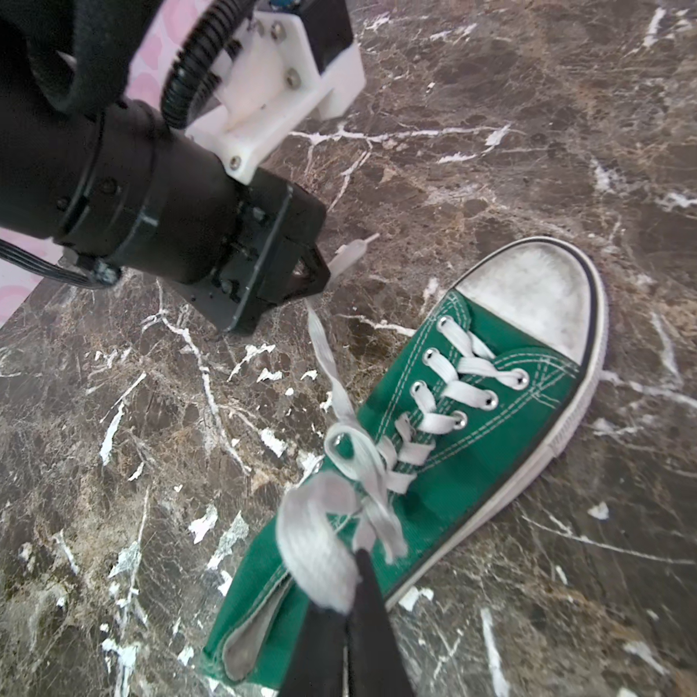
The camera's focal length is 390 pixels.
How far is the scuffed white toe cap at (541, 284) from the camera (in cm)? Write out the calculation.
True size ≈ 5.1 cm
Edges: (516, 327), (566, 243)
Apparent size = √((566 − 516)² + (327 − 243)²) = 98 px
Depth = focal length × true size ÷ apparent size = 390 × 5.1 ÷ 98 = 20.3 cm
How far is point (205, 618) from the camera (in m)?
0.236
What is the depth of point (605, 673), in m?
0.161
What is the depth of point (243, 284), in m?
0.166
